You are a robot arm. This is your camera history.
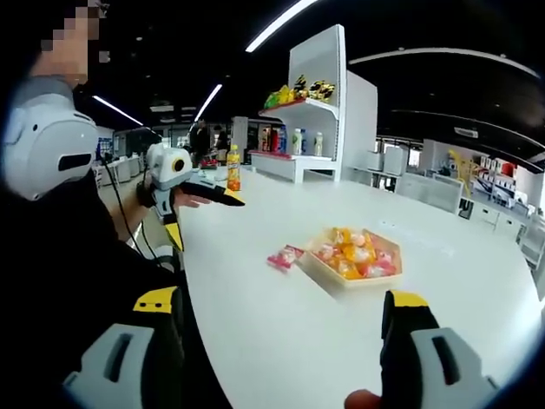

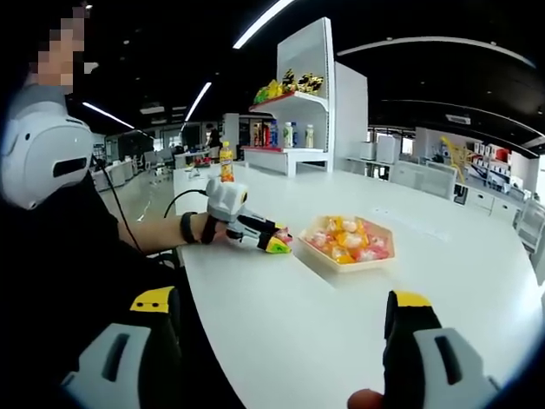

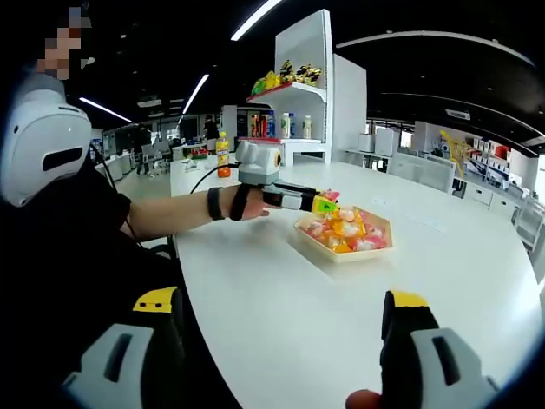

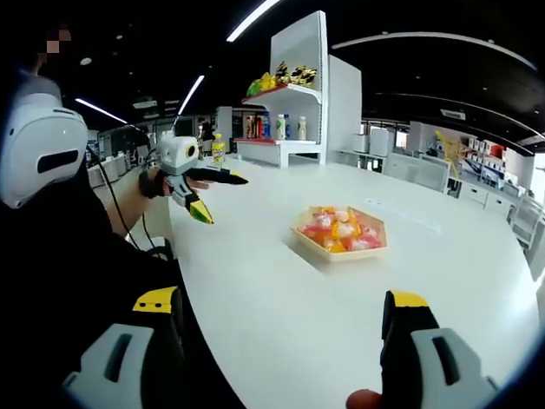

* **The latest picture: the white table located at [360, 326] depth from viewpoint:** 17.3 cm
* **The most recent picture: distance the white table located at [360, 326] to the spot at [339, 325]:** 2.9 cm
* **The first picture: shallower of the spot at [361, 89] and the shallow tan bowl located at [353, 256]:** the shallow tan bowl located at [353, 256]
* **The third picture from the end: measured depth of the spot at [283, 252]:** 35.4 cm
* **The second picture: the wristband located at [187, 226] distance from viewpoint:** 35.9 cm
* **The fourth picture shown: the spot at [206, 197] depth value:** 61.2 cm
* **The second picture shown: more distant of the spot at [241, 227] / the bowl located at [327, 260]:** the spot at [241, 227]
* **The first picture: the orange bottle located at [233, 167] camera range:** 82.6 cm
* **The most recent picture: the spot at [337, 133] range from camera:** 277.3 cm
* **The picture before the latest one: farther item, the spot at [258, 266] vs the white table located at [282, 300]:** the spot at [258, 266]
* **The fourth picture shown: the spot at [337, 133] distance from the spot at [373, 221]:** 282.8 cm
